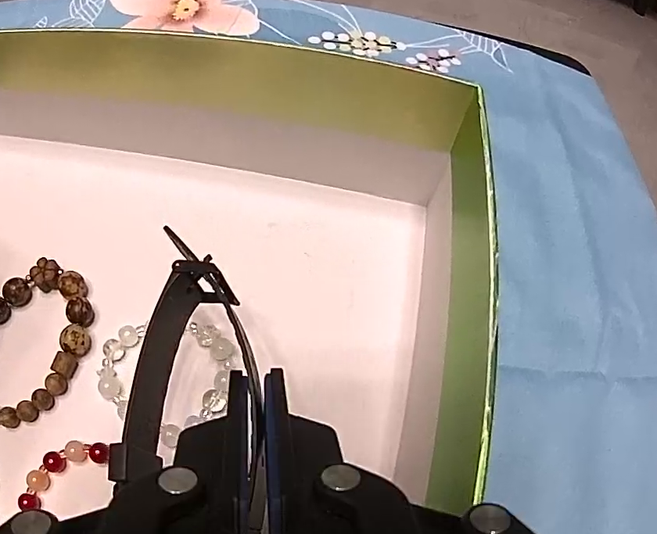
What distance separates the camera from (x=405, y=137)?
0.18 metres

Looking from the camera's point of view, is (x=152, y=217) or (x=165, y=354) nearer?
(x=165, y=354)

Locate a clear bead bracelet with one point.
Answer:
(120,363)

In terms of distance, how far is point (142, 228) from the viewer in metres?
0.19

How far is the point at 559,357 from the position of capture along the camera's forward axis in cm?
19.3

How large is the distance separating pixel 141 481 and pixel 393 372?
118mm

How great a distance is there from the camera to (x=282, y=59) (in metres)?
0.16

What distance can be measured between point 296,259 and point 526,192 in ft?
0.43

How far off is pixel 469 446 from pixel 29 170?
224mm

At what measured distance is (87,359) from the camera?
0.16m

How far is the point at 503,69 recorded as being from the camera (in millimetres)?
299

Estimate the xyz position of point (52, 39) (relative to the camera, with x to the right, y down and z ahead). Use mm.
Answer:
(-108, -93, 156)

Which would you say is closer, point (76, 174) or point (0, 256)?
point (0, 256)

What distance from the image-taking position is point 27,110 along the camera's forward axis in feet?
0.63

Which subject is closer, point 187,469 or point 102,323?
point 187,469

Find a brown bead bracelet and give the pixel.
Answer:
[34, 355]

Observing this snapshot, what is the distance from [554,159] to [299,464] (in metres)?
0.24

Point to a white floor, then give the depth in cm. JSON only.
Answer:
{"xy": [367, 287], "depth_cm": 19.4}

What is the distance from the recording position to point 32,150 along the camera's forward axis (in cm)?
20.8

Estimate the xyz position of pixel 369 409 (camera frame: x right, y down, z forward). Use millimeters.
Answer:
(16, 52, 170)
